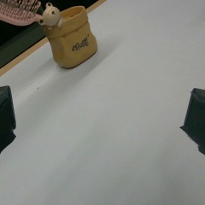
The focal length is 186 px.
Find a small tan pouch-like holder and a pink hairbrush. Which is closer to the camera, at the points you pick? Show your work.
Small tan pouch-like holder: pixel (73, 41), depth ≈ 30.0 cm
Pink hairbrush: pixel (8, 9), depth ≈ 24.7 cm
Compare the depths: 24.7 < 30.0
Closer: pink hairbrush
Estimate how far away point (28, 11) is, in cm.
26.9
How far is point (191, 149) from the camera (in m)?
0.159
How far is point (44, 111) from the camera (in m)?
0.268
